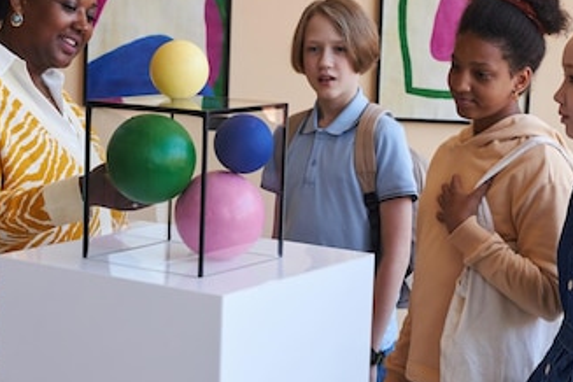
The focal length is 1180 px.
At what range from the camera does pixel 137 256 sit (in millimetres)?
1660

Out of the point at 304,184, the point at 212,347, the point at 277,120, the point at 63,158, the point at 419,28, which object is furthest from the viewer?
the point at 419,28

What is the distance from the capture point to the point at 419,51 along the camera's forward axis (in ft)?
13.8

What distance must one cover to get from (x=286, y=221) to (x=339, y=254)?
34.5 inches

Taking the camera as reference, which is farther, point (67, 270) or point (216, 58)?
point (216, 58)

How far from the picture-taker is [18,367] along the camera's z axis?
5.35 ft

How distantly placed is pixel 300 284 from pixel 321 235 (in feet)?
3.23

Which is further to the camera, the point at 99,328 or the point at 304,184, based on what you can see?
the point at 304,184

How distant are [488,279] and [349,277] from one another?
0.54 metres

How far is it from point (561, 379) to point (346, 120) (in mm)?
866

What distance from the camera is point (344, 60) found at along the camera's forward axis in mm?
2644

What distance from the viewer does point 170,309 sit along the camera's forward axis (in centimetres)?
148

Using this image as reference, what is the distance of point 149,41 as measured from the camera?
170 inches

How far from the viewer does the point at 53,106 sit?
87.5 inches

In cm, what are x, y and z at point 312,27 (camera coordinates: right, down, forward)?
(6, -37, 266)

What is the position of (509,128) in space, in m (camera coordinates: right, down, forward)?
(0.43, -0.12, 2.28)

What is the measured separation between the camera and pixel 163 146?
60.6 inches

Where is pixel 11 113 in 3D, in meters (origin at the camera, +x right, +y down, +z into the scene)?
(-0.49, -0.14, 2.09)

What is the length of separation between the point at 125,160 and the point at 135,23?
2.82 meters

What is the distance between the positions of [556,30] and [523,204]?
39 centimetres

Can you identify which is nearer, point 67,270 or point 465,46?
point 67,270

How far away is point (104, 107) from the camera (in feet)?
5.42

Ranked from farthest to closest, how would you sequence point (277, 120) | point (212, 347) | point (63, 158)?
point (63, 158) → point (277, 120) → point (212, 347)
